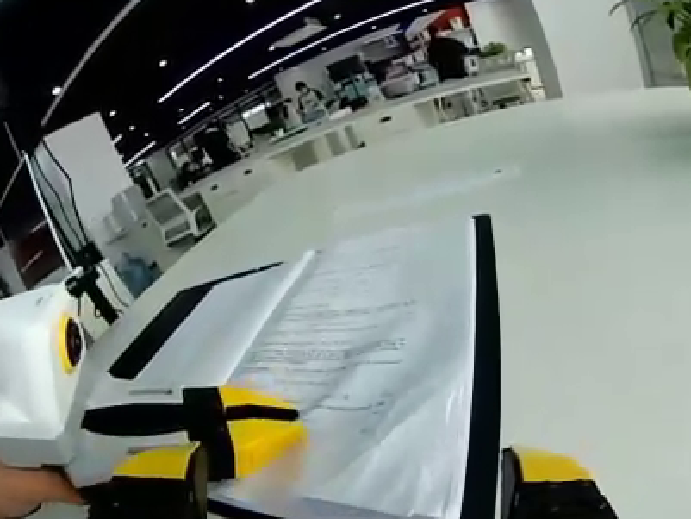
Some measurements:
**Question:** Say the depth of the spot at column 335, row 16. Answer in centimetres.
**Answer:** Roughly 540.6 centimetres.

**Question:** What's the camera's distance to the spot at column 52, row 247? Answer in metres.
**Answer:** Estimated at 0.511 metres.

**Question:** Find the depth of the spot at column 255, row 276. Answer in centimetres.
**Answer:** Roughly 46.5 centimetres from the viewpoint.

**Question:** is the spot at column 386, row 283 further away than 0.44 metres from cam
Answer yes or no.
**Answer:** No.

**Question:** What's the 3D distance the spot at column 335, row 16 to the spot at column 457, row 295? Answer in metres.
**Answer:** Somewhere around 6.750 metres.

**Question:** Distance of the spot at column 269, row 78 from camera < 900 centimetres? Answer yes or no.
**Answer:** Yes.

